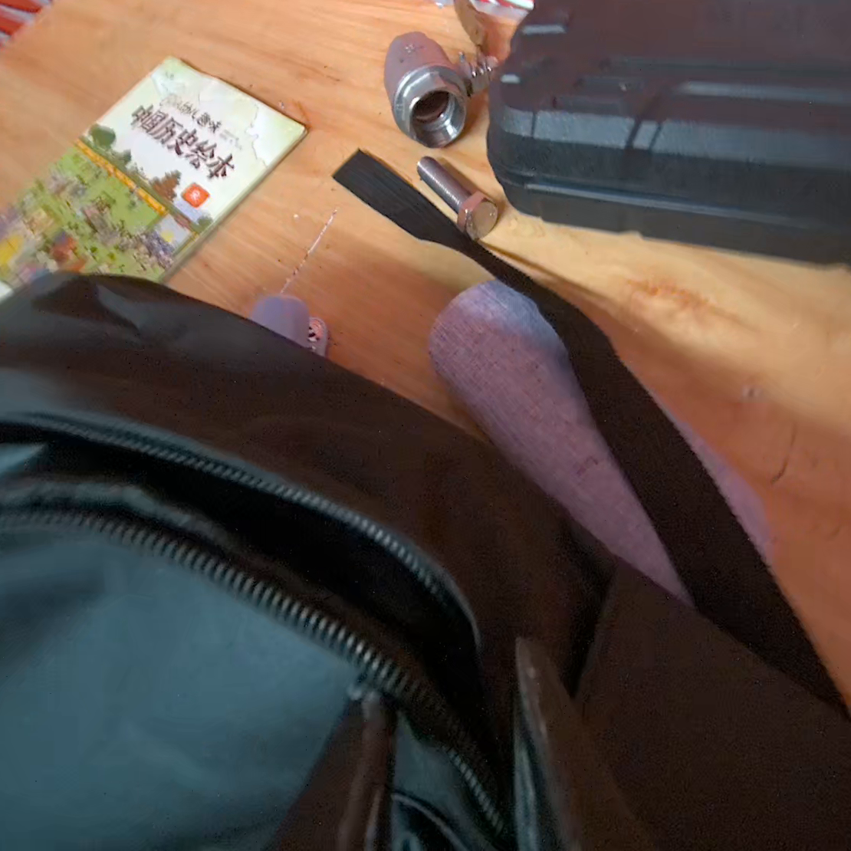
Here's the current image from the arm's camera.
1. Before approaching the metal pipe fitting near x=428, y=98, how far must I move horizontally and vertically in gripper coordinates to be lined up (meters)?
left by 0.013, up by 0.088
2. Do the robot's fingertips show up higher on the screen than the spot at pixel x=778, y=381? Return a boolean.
False
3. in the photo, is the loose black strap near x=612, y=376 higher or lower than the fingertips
Higher
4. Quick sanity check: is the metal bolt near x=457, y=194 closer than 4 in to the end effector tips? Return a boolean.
False
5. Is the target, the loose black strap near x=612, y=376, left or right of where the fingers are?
right
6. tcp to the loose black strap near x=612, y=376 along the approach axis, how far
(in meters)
0.123
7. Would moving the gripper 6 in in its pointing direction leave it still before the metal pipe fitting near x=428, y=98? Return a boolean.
True
